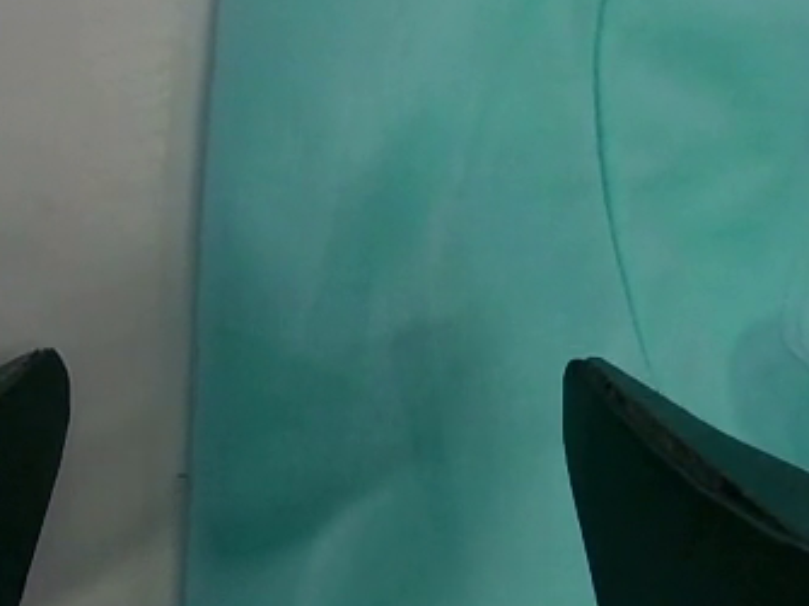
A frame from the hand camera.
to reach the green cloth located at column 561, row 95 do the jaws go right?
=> yes
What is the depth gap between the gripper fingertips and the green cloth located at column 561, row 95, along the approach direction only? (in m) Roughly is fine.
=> 0.08m
